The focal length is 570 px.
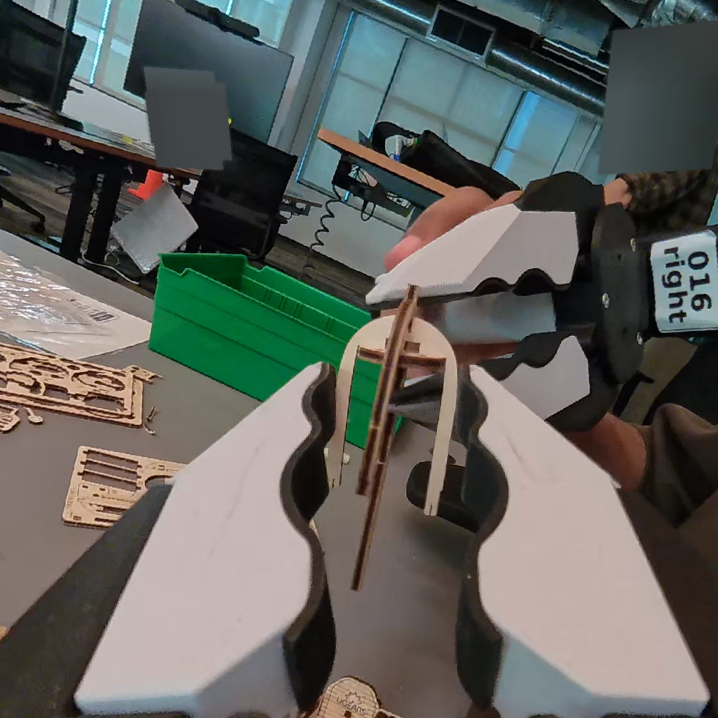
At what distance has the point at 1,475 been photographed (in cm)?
36.1

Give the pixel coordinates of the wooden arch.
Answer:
(450, 384)

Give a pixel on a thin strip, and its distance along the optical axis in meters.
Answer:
[383, 435], 0.146 meters

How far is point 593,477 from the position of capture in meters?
0.090

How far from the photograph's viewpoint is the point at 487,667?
0.223 ft

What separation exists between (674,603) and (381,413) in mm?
81

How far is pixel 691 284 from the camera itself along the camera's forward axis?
0.232 meters

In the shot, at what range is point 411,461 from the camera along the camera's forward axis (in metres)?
0.625

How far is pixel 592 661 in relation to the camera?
6.1 cm

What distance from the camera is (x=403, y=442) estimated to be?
67.1 centimetres

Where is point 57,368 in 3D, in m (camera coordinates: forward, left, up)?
(0.515, 0.252, -0.016)

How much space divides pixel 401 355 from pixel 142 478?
12.81 inches

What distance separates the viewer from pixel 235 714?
6.1 cm

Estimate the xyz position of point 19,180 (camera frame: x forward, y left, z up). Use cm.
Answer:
(458.3, 241.4, 121.6)
